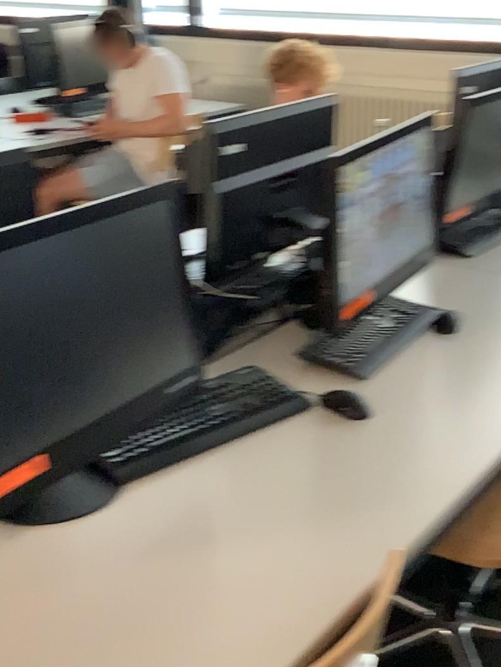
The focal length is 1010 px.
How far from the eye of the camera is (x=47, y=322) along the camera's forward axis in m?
1.48

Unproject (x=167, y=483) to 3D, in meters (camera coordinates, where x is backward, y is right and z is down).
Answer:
(-1.67, -0.14, 0.25)

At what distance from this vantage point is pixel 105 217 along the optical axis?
158 cm

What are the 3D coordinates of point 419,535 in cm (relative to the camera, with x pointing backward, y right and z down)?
(-150, 25, 30)

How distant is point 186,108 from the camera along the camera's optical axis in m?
5.02

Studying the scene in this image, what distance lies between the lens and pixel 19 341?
1.43 meters

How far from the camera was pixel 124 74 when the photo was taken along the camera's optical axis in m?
4.89

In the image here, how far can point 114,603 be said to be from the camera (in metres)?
1.38

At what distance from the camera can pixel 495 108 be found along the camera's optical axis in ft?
9.15

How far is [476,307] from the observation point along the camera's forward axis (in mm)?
2469

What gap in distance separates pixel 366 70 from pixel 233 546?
2169 millimetres

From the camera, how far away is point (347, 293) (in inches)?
83.3

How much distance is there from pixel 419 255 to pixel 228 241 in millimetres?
495

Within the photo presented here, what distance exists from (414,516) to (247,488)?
0.91 ft

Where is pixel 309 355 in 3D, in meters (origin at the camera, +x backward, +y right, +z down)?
(-2.18, 0.13, 0.05)
